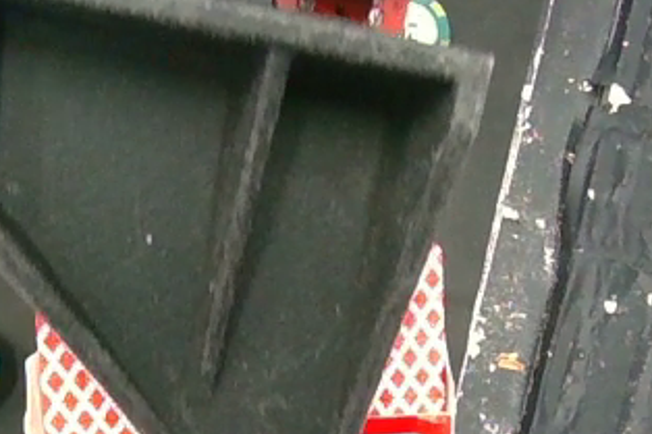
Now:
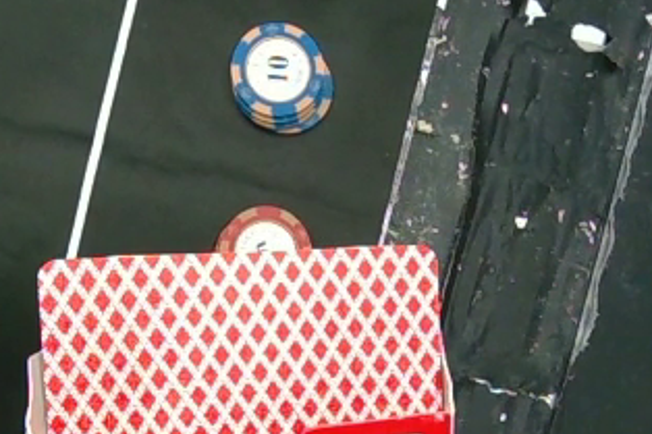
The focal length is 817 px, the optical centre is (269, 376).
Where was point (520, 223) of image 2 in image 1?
[609, 307]
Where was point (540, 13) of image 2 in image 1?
[625, 100]
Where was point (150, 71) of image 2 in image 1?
hidden
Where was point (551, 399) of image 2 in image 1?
out of view
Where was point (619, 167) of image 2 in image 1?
out of view
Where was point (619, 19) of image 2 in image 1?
out of view
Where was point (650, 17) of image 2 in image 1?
out of view
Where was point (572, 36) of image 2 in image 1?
out of view
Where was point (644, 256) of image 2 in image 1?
out of view
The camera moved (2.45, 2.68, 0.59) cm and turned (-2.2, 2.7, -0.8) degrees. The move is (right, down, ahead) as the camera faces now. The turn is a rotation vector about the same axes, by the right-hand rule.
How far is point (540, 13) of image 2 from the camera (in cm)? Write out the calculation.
Same point in image 1: (625, 100)
Lens distortion: small
Without the rotation = (625, 100) rotated by (2.2, -2.7, 0.8) degrees = (589, 75)
Parallax in y = 75 - 13 = 62 px
Pixels from centre = 75 - 376 = -301 px
Depth = (focal length * move down - pixels from centre * move ahead) / parallax = (817 * 2.68 - (-301) * 0.59) / 62 = (2189.56 - (-177.59)) / 62 = 2367.15 / 62 = 38.2 cm
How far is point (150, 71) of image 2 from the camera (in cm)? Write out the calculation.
Same point in image 1: hidden, so can't triangulate
Depth by eye ≈ 35.4 cm
